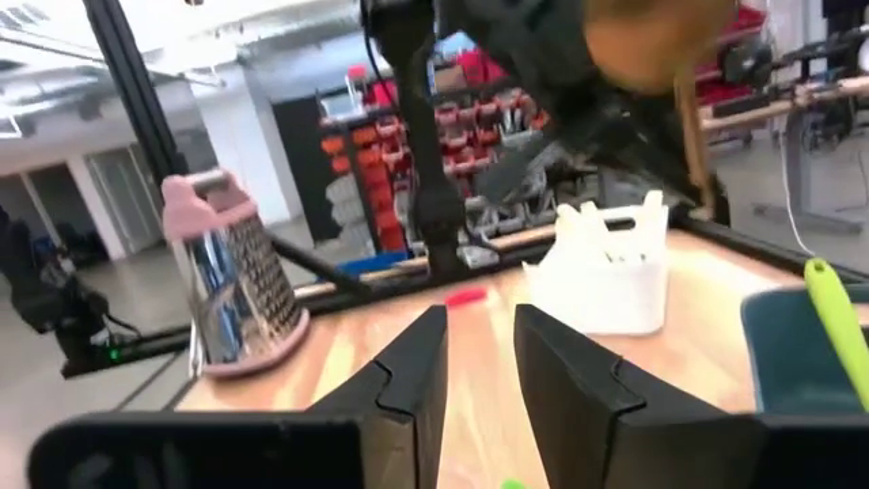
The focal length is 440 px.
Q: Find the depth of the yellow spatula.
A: 262 mm
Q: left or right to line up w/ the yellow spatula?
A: right
